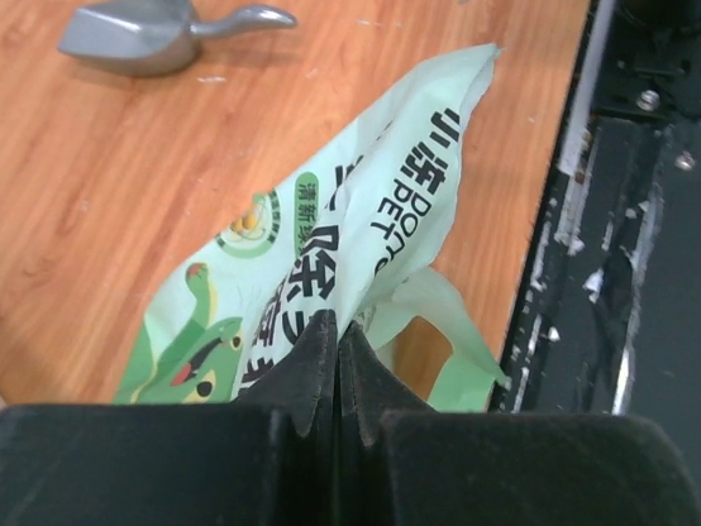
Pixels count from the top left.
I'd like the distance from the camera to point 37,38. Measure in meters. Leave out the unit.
0.505

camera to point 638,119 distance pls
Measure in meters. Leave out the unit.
0.351

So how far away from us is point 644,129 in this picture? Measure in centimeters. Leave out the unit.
34.8

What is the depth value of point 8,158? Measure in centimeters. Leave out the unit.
44.9

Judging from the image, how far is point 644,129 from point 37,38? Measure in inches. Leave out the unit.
22.6

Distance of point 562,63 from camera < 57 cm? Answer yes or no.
yes

